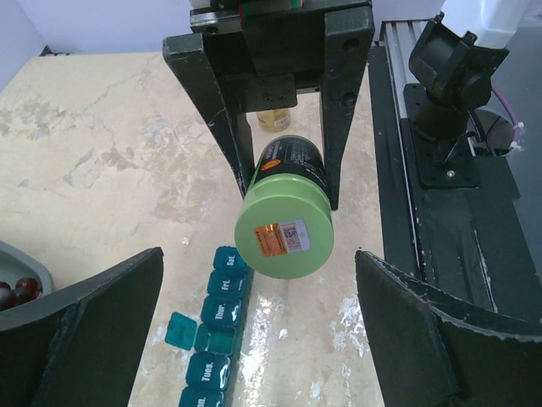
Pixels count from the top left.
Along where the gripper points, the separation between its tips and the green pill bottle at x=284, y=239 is 1.5 cm.
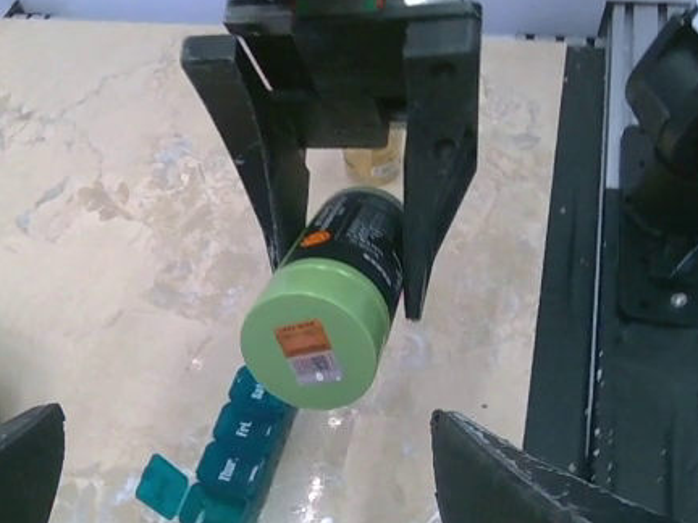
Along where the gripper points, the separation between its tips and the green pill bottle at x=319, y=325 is 5.8 cm.
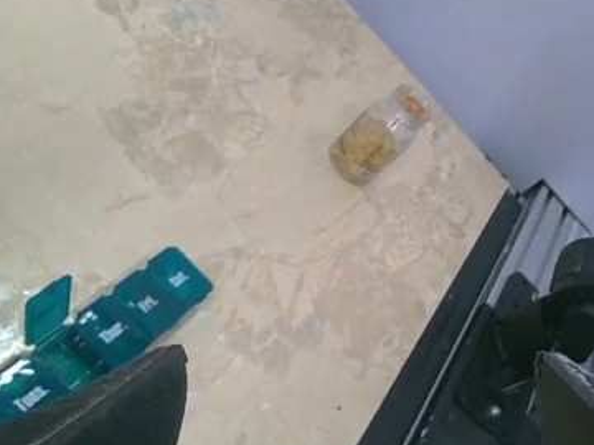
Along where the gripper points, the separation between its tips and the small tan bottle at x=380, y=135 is 37.4 cm.
